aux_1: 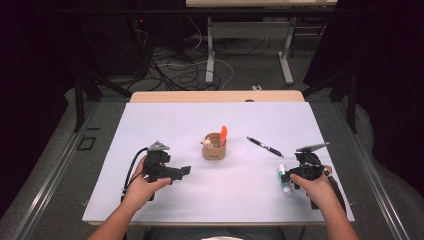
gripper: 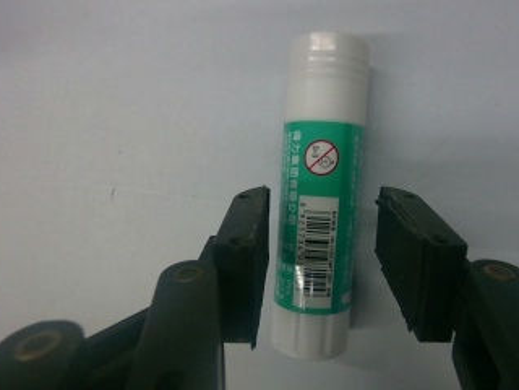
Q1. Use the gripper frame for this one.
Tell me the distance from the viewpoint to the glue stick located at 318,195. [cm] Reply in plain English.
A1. Roughly 10.4 centimeters.

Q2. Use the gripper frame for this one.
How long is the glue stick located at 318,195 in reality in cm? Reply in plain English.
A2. I'd say 9.7 centimeters.

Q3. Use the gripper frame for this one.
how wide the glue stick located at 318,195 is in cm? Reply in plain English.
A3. Roughly 2.3 centimeters.

